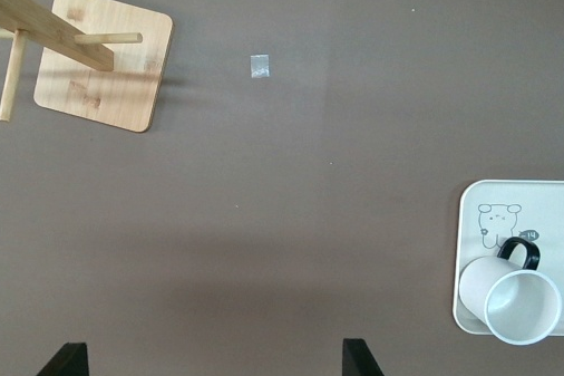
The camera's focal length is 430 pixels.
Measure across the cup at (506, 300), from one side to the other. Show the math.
Real size ≈ 9.3 cm
Opposite edges: (479, 318), (546, 276)
Size in the image = √((546 - 479)² + (318 - 276)²) = 79 px
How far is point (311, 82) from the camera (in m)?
0.581
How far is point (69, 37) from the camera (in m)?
0.434
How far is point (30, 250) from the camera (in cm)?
61.1
